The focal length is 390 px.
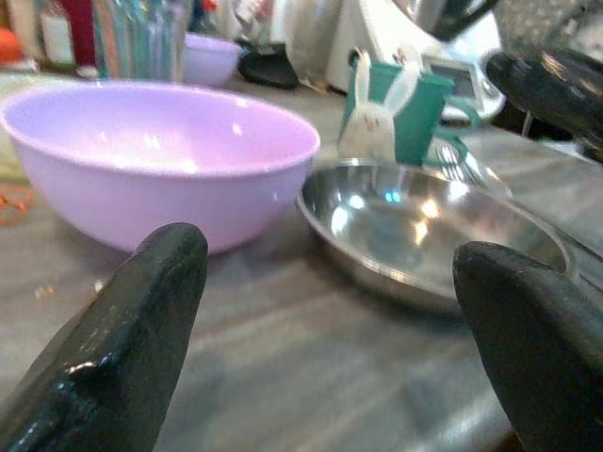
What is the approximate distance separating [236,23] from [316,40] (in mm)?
169

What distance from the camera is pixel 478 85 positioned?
648mm

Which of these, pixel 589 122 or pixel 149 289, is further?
pixel 589 122

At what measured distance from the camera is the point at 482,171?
0.369 m

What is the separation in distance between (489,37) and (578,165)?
0.291m

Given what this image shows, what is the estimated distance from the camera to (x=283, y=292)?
0.181m

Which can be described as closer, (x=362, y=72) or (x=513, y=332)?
(x=513, y=332)

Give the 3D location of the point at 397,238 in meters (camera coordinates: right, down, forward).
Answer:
(0.059, 0.007, 0.244)

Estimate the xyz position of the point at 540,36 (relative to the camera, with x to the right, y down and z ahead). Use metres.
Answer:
(0.516, -0.421, 0.830)

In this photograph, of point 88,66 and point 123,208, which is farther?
point 88,66

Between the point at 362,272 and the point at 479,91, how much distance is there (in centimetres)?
59.5

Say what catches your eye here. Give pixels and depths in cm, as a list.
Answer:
- steel bowl (424, 226): 26.2 cm
- lilac bowl (160, 151): 23.5 cm

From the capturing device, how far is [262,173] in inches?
5.70

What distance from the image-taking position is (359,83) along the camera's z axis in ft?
0.961

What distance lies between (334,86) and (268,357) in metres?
0.652

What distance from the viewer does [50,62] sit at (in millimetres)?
493

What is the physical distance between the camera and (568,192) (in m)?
0.430

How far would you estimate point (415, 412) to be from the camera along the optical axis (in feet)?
0.450
